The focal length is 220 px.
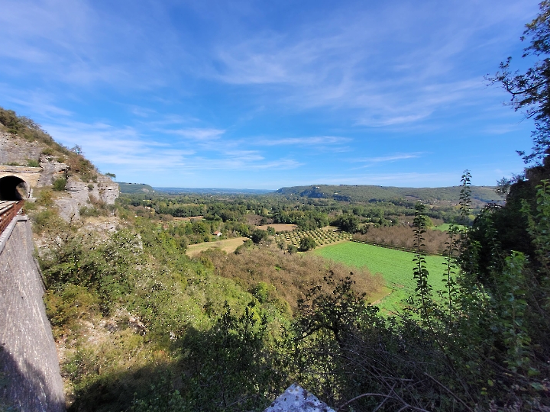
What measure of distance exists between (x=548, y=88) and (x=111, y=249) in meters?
19.6

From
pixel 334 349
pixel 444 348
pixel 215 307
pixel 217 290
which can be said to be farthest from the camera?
pixel 217 290

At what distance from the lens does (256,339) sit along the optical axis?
23.8 feet

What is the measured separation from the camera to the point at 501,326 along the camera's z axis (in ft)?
10.4

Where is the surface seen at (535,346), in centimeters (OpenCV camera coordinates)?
(280, 151, 244)

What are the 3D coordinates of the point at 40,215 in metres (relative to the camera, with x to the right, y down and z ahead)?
(-11.92, 0.48, 11.26)

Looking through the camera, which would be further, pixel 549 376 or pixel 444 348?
pixel 444 348

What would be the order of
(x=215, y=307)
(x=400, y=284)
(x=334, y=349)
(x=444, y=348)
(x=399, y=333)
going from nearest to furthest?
1. (x=444, y=348)
2. (x=334, y=349)
3. (x=399, y=333)
4. (x=215, y=307)
5. (x=400, y=284)

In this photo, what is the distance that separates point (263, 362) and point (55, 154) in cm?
1937

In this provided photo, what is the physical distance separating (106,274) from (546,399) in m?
14.1

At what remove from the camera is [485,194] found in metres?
50.8

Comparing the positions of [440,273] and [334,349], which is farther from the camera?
[440,273]

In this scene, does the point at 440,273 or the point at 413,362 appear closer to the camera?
the point at 413,362

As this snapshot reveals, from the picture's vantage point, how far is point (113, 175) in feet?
67.5

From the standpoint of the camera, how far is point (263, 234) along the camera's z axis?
63.7 metres

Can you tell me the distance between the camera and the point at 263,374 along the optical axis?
5.79 m

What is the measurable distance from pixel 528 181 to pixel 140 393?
15.9 meters

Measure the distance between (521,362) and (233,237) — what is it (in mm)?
64010

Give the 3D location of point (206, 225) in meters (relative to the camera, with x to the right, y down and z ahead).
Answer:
(-20.18, 5.73, 65.99)

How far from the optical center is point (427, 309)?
179 inches

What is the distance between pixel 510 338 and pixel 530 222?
7.18 feet

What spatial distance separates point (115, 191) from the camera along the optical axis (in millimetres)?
19673

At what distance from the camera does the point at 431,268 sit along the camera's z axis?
145ft
